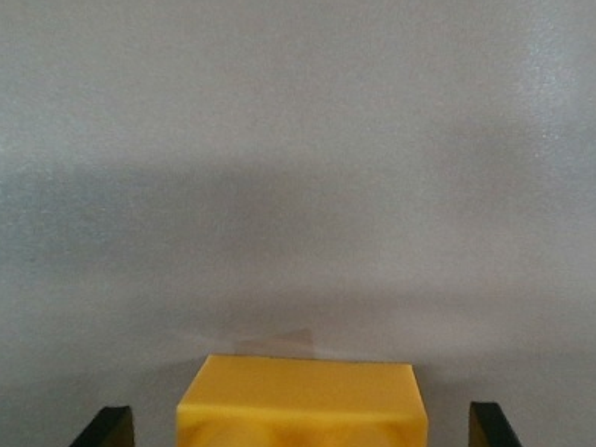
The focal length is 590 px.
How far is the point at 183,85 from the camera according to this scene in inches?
6.87

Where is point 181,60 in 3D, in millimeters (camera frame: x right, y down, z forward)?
(-34, -48, 174)

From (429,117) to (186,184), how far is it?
7.5 centimetres

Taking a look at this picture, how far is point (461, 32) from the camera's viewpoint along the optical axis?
169 millimetres

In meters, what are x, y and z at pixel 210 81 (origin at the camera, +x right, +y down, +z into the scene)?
(-0.026, -0.042, 0.174)

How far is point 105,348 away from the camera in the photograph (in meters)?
0.18

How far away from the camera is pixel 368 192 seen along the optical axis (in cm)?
17.6

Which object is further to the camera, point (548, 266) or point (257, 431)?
point (548, 266)

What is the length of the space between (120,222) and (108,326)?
32mm

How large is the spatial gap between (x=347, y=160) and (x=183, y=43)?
0.06m

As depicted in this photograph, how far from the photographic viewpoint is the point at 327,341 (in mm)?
182

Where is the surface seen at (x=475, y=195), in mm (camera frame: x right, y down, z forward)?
(53, -9, 174)

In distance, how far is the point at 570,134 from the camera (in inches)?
6.72

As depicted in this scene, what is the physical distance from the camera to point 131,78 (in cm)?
17.5

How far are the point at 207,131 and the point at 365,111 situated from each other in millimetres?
47

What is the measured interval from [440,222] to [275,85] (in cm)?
6.4

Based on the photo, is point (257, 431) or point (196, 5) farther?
point (196, 5)

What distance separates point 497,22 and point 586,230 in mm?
68

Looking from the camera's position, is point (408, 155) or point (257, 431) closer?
point (257, 431)

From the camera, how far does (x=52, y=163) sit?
17.9 centimetres

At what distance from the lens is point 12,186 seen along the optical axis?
0.18 m
